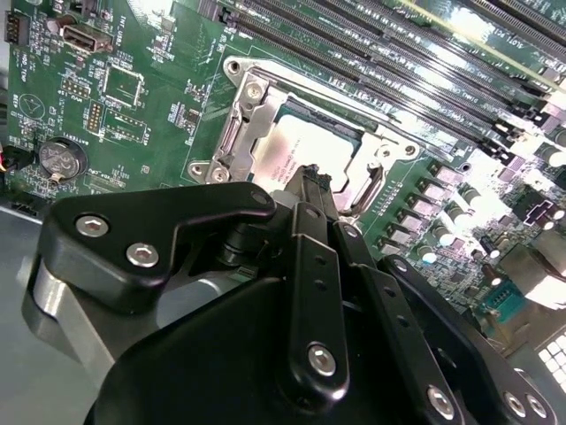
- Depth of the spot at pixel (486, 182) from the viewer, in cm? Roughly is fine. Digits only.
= 18
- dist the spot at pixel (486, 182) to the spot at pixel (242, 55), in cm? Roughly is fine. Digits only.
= 14
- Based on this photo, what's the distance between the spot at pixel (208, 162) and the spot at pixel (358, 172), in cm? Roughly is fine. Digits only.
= 8
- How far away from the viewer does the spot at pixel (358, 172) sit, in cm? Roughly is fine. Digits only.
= 17
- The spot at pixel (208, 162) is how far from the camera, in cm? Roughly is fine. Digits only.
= 18
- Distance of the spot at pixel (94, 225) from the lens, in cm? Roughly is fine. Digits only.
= 7
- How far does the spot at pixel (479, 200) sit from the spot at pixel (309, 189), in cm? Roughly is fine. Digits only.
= 10
